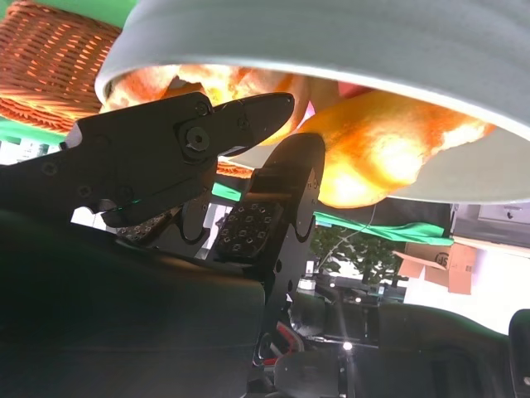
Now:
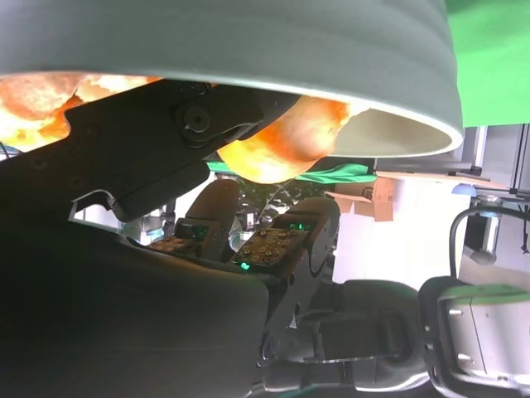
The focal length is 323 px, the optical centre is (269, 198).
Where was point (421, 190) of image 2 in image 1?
[508, 264]
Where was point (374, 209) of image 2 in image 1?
[448, 278]
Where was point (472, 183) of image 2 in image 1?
out of view
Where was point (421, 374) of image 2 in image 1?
out of view
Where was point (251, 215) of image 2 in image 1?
[311, 262]
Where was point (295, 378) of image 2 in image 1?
out of view
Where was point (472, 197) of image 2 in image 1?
out of view
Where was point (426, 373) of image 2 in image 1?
out of view
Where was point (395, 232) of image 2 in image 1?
[472, 308]
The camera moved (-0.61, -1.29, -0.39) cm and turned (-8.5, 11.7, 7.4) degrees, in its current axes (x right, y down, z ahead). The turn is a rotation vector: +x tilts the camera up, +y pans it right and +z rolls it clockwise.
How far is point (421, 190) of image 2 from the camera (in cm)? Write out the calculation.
Same point in image 1: (508, 264)
Lens distortion: small
Without the rotation = (508, 264) rotated by (8.5, -11.7, -7.4) degrees = (419, 187)
Shift in y = 187 - 190 = -3 px, too small to triangulate
Depth by eye ~ 214.0 cm
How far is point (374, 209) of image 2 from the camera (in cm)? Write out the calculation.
Same point in image 1: (448, 278)
Lens distortion: small
Without the rotation = (448, 278) rotated by (8.5, -11.7, -7.4) degrees = (372, 207)
Shift in x = 372 - 374 = -2 px, too small to triangulate
Depth by eye ~ 222.6 cm
